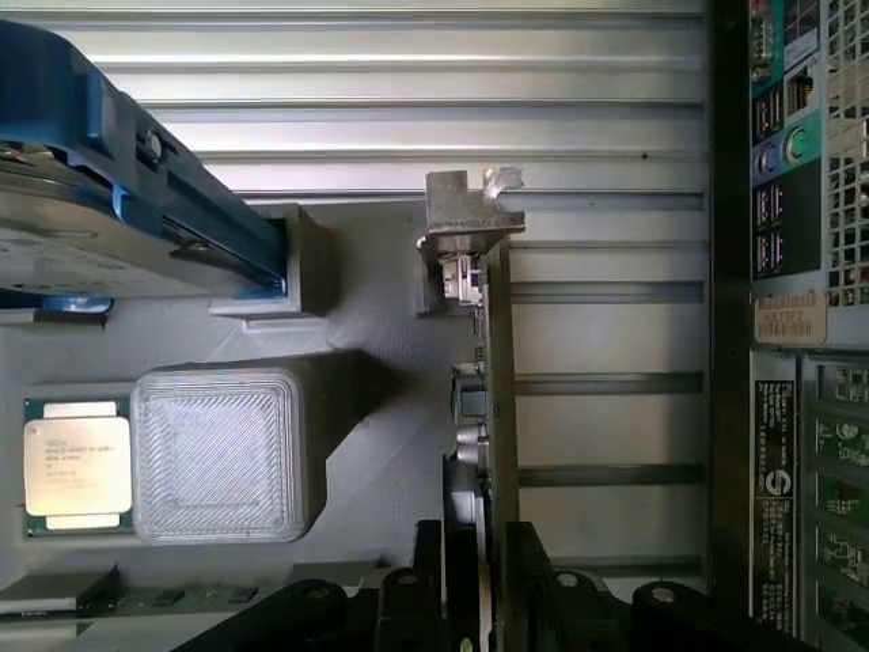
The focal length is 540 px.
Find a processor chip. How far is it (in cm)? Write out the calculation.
Pixel: (76, 458)
Endpoints: (78, 419), (78, 515)
Span in pixels = 515 - 419 = 96 px
Real span ≈ 3.7 cm
Distance = focal length × real span / span in pixels = 540 × 3.7 / 96 = 20.8 cm
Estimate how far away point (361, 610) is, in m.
0.095
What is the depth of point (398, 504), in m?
0.223
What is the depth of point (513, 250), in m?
0.232
